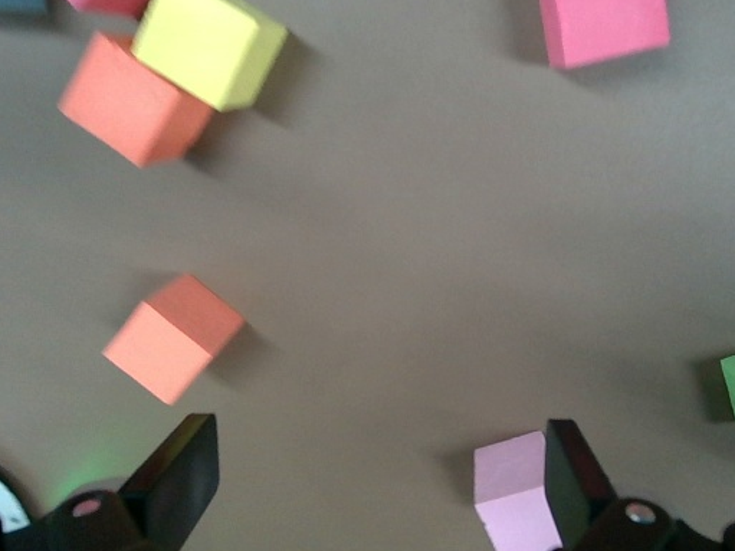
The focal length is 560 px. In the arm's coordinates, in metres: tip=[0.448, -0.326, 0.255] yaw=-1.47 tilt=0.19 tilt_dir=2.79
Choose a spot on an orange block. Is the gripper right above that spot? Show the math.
Orange block: at (173, 337)
Going straight down, the gripper lands at: (433, 227)
Error right in the picture ~ -0.183 m
Error up in the picture ~ -0.066 m
Picture right, in the arm's axes = (cos(yaw), sin(yaw)) = (cos(-1.47), sin(-1.47)) = (0.101, -0.995)
Picture up, in the arm's axes = (-sin(yaw), cos(yaw)) = (0.995, 0.101)
Move = error right * picture right + error up * picture up = -0.183 * (0.101, -0.995) + (-0.066) * (0.995, 0.101) = (-0.084, 0.175) m
Target = tip + move = (0.448, -0.326) + (-0.084, 0.175) = (0.364, -0.151) m
Length of the move = sqrt((-0.084)**2 + 0.175**2) = 0.194 m
Lined up (within 0.02 m)? 0.194 >= 0.02, so no
